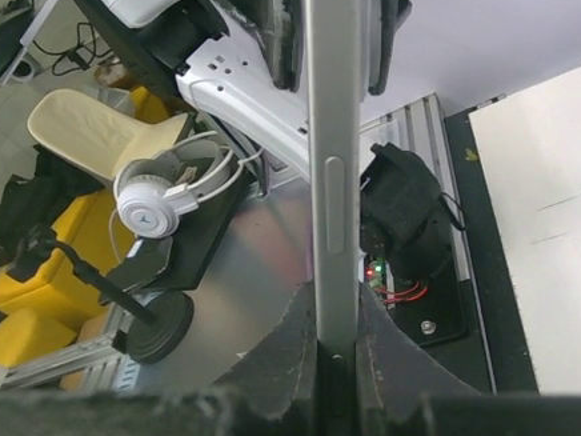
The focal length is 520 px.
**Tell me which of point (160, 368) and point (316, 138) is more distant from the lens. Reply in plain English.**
Between point (160, 368) and point (316, 138), the greater distance from the camera belongs to point (160, 368).

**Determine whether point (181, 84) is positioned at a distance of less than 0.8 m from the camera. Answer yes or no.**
Yes

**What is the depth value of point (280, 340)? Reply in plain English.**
In this image, the depth of point (280, 340) is roughly 0.100 m.

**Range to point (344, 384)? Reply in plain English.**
The camera's distance to point (344, 384) comes out to 0.104 m.

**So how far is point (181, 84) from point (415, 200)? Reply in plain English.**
The vector from point (181, 84) to point (415, 200) has a length of 0.237 m.

